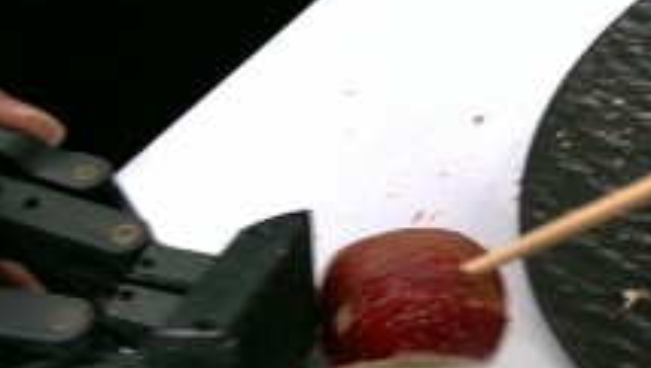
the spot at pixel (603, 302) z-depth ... 0.166 metres.
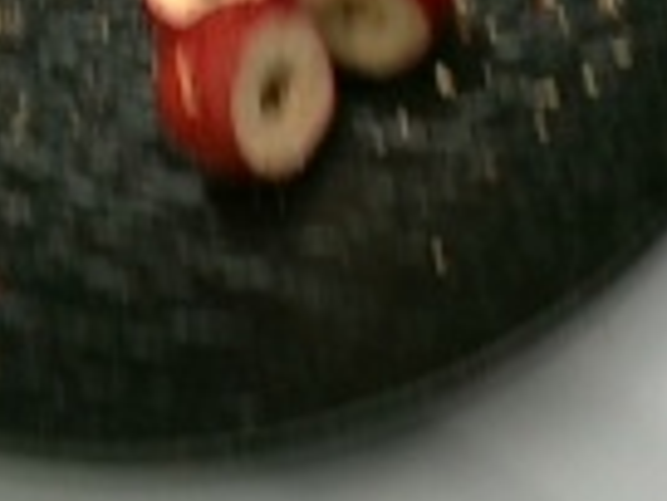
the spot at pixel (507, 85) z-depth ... 0.190 metres.
